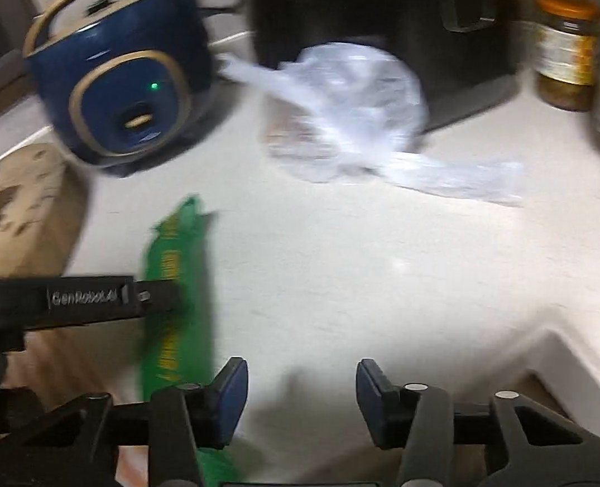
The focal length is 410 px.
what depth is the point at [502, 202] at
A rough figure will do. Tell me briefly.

The scene depth at the point at [502, 202] is 12 inches.

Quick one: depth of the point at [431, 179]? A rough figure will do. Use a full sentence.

In this image, the depth of the point at [431, 179] is roughly 12 inches.

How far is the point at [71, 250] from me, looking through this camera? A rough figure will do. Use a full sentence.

From the viewpoint of this photo, the point at [71, 250] is 15 inches away.

